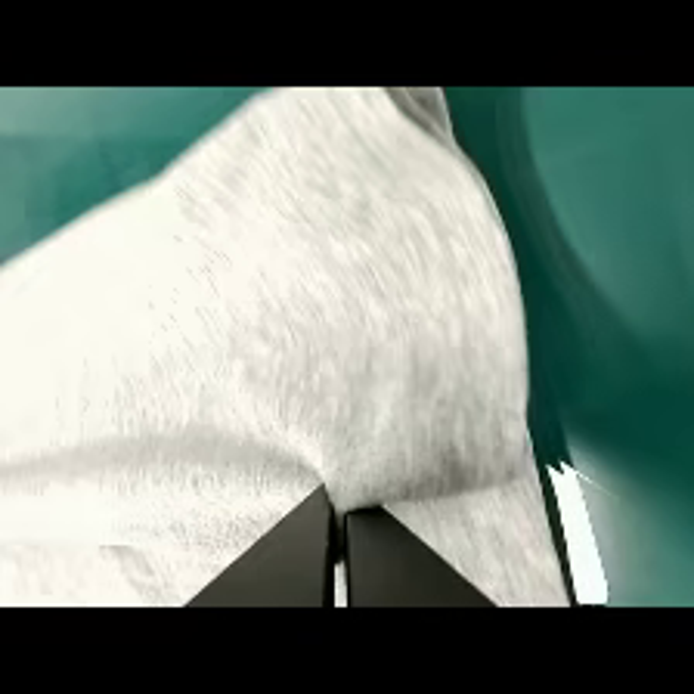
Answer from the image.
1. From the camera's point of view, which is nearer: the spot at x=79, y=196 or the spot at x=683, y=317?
The spot at x=683, y=317.
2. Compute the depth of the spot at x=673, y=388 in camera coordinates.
Approx. 0.162 meters.
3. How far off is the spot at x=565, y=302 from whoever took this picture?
Approx. 0.172 meters.
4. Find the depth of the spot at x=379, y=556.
Approx. 0.123 meters.
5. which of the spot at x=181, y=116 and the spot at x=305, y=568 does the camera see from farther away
The spot at x=181, y=116.
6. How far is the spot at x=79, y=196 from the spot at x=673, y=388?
Approx. 0.203 meters.
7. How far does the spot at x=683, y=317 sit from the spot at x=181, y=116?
Approx. 0.155 meters.
